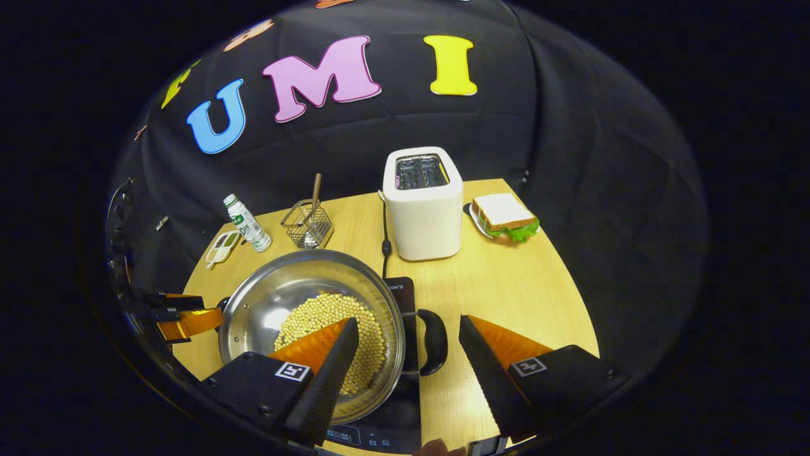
Query: Who's farther from the camera here, the white toaster or the sandwich? Reply in plain English.
Result: The sandwich, by depth.
Query: What's the actual width across the white toaster? Reply in plain English.
Result: The white toaster: about 0.113 m.
Query: Could you tell me how far apart the white toaster near (422, 213) and the sandwich near (505, 217) really are? Reply in plain English.
Result: Approximately 0.181 m.
